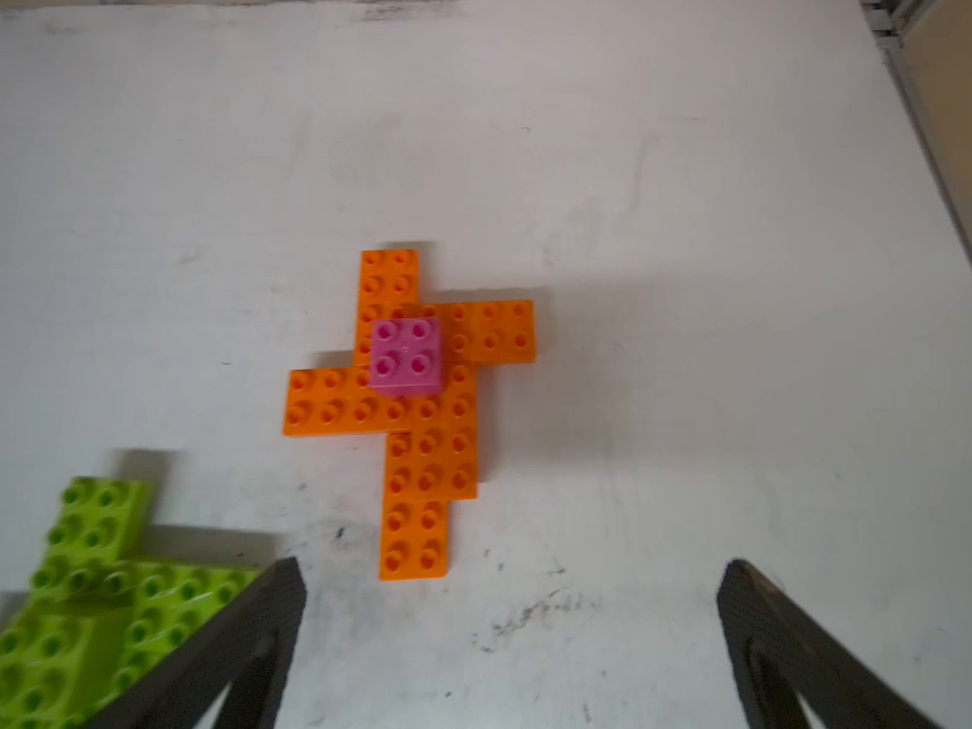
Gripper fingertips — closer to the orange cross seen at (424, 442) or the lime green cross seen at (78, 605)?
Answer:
Looks like the orange cross.
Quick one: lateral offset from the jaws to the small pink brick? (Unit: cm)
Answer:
Approximately 5.3 cm to the left.
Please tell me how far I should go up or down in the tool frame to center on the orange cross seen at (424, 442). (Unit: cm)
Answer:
The up/down offset of the orange cross seen at (424, 442) from the tool axis, in the gripper's own frame, is 3.9 cm down.
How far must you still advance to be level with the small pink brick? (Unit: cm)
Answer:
That'd be 11.2 cm.
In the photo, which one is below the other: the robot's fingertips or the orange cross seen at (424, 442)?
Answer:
In the photo, the robot's fingertips are below the orange cross seen at (424, 442).
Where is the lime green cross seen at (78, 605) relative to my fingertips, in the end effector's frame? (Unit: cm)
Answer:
Move the gripper 19.2 cm to the left, 8.4 cm down and 5.1 cm forward.
